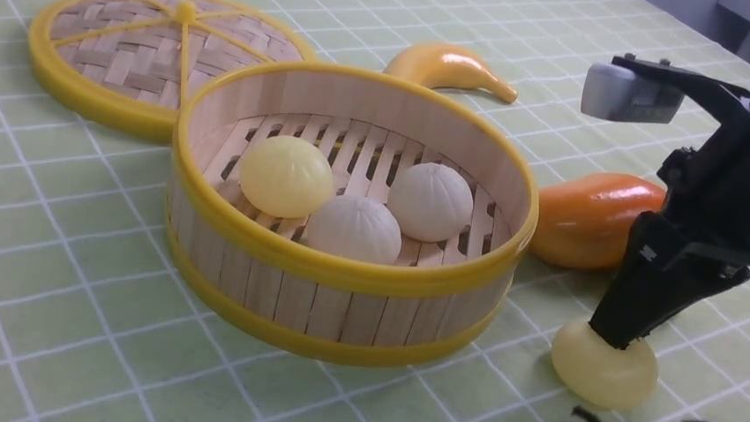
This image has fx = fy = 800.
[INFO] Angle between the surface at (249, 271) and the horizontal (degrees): 88°
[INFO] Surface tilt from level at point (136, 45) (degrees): 9°
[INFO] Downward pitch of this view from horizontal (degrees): 34°
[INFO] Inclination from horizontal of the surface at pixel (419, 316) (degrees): 89°
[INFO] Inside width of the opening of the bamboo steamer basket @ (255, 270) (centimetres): 21.6 centimeters
